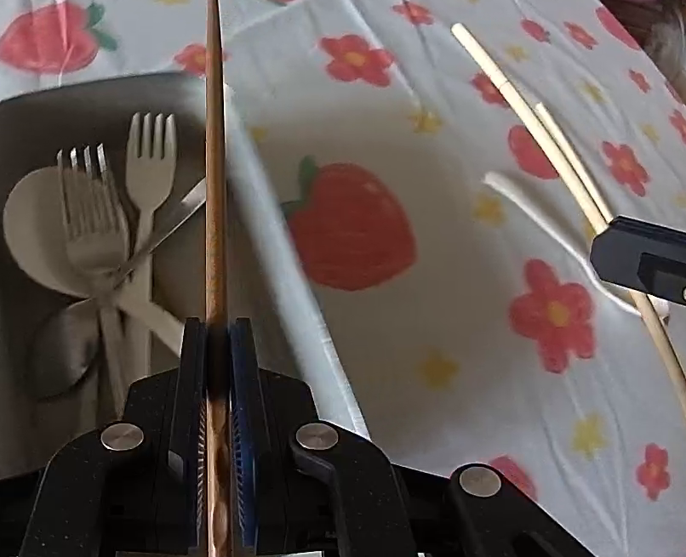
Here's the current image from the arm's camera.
more distant of the surface at (103, 139) / the surface at (430, 156): the surface at (430, 156)
sensor-to-surface at (332, 48) distance: 34.2 centimetres
the surface at (361, 1) depth: 38.3 centimetres
closer to viewer the surface at (576, 472) vs the surface at (204, 367): the surface at (204, 367)
true distance the surface at (361, 1) to the surface at (430, 156): 16.3 centimetres
sensor-to-surface at (651, 233) distance: 15.5 centimetres
